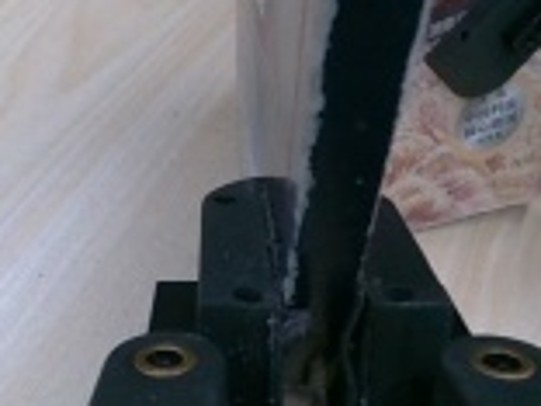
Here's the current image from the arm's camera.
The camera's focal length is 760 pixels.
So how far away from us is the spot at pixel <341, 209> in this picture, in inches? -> It's about 2.7 in away.
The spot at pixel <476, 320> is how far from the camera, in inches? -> It's roughly 9.4 in from the lens.
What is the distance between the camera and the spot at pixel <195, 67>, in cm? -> 29.5 cm, roughly.
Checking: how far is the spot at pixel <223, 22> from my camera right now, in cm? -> Somewhere near 31.3 cm.
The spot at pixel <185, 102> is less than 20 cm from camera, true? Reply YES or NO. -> NO
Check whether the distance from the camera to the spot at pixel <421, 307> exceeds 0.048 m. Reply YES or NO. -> YES
